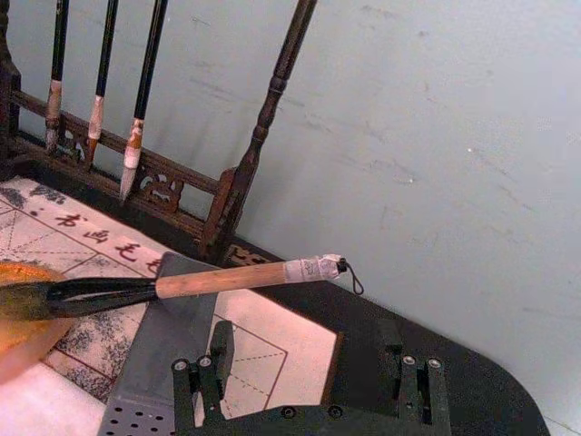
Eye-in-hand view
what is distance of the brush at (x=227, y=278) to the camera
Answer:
0.21 metres.
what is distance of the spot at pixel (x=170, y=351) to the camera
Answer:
0.21 metres.
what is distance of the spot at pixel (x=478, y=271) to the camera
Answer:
0.40 metres.
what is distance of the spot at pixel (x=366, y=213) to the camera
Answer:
0.41 metres.
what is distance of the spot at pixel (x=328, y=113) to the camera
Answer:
0.38 metres.
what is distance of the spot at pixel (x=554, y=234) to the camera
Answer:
0.36 metres.
